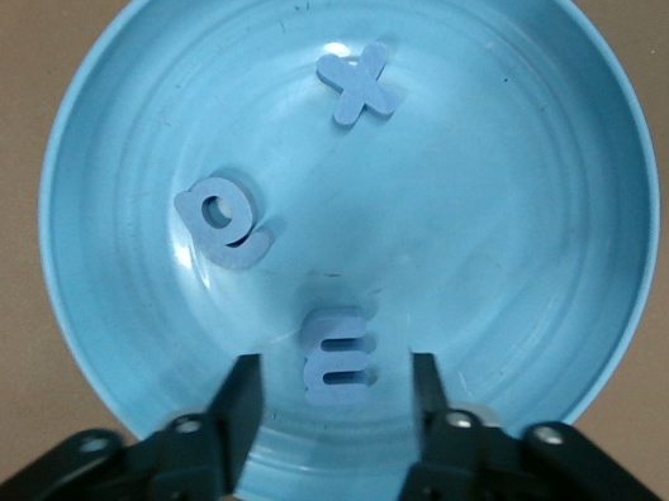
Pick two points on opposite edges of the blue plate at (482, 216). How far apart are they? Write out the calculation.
Actual size ≈ 19.5 cm
Opposite edges: (60, 324), (627, 82)
Size in the image = sqrt((627 - 60)^2 + (324 - 82)^2) = 616 px
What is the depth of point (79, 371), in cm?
18.6
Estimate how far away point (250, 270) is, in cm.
17.9
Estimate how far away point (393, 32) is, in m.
0.17
